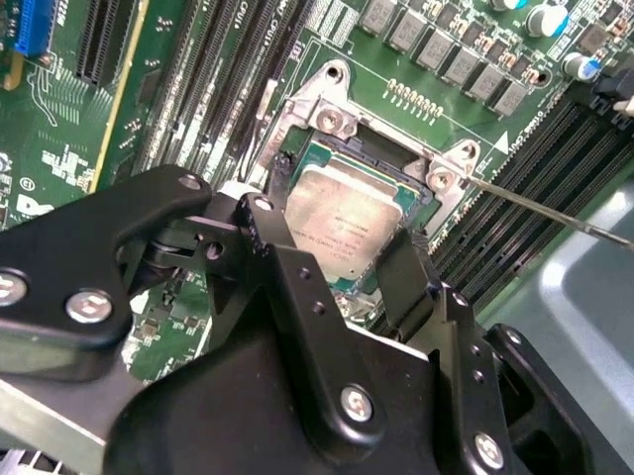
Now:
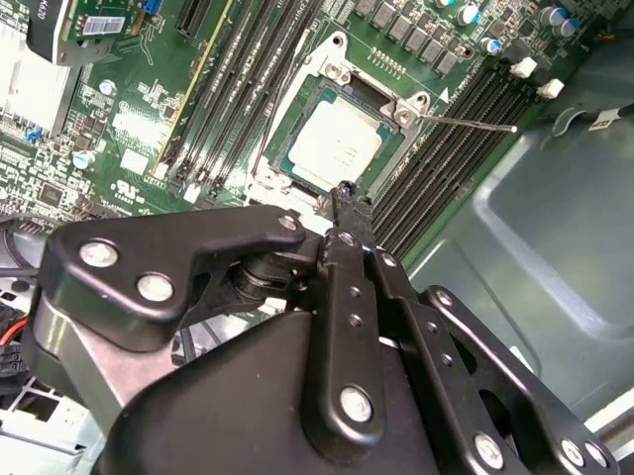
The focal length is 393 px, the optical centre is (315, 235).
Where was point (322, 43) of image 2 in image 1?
[310, 78]
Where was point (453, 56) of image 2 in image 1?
[521, 89]
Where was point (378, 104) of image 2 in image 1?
[401, 161]
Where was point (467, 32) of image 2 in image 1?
[542, 46]
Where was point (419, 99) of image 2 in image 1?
[464, 150]
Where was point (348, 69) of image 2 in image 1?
[353, 117]
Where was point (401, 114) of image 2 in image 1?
[437, 176]
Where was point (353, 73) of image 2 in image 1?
[360, 122]
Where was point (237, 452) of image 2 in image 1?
on the gripper
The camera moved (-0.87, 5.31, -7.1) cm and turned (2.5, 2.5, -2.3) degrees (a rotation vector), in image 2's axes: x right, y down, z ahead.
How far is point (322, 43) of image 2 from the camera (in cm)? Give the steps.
Same point in image 1: (310, 78)
Lens distortion: small
Without the rotation = (310, 78) rotated by (-2.5, -2.5, 2.3) degrees = (299, 97)
Shift in y = 97 − 43 = 54 px
Pixels from centre = 97 − 235 = -138 px
Depth = (focal length × move down − pixels from centre × move ahead) / shift = (393 × 5.31 − (-138) × (-7.1)) / 54 = (2086.83 − 979.8) / 54 = 1107.03 / 54 = 20.5 cm
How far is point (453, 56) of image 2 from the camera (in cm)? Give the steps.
Same point in image 1: (521, 89)
Lens distortion: small
Without the rotation = (521, 89) rotated by (-2.5, -2.5, 2.3) degrees = (502, 119)
Shift in y = 119 − 56 = 63 px
Pixels from centre = 119 − 235 = -116 px
Depth = (focal length × move down − pixels from centre × move ahead) / shift = (393 × 5.31 − (-116) × (-7.1)) / 63 = (2086.83 − 823.6) / 63 = 1263.23 / 63 = 20.1 cm
